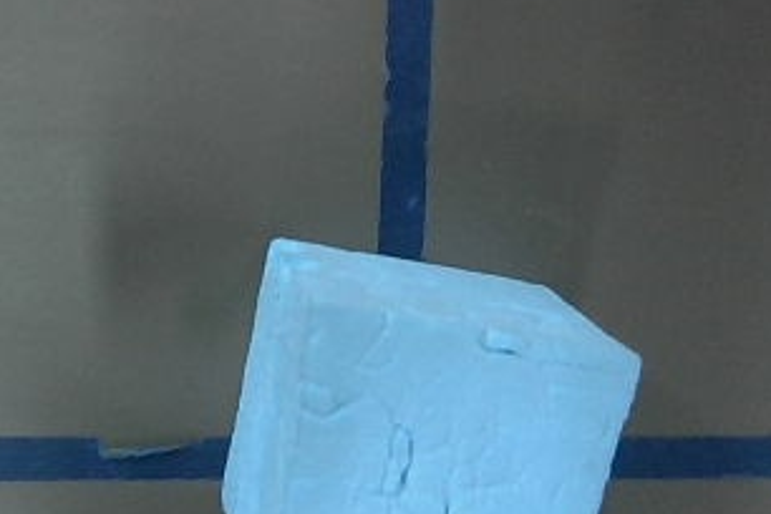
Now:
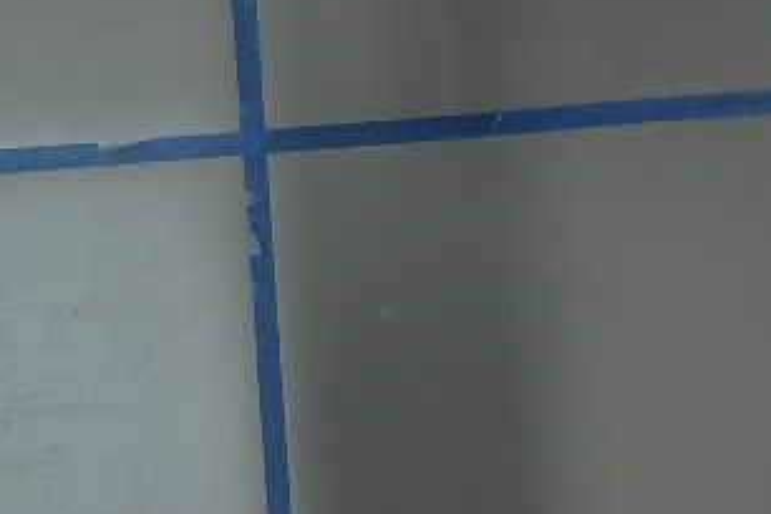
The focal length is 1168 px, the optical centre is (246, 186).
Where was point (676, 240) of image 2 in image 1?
out of view
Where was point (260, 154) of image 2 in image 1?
hidden
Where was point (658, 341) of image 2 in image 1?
out of view
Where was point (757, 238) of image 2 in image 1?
out of view
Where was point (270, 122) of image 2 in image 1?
hidden
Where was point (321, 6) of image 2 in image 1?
[541, 225]
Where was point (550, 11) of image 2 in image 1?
out of view
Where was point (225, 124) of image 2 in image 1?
hidden
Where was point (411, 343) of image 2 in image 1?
out of view
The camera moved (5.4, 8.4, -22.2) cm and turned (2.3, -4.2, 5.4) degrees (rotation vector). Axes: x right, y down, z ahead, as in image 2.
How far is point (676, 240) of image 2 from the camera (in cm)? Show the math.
Same point in image 1: out of view, so can't triangulate
Depth ≈ 48.1 cm
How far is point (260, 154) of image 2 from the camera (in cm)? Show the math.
Same point in image 1: hidden, so can't triangulate
Depth ≈ 47.8 cm
